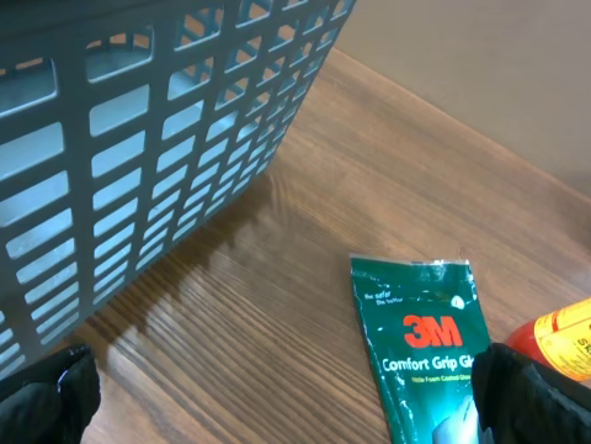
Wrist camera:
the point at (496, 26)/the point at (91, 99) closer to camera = the point at (91, 99)
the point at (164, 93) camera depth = 16.4 cm
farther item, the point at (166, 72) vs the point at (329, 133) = the point at (329, 133)
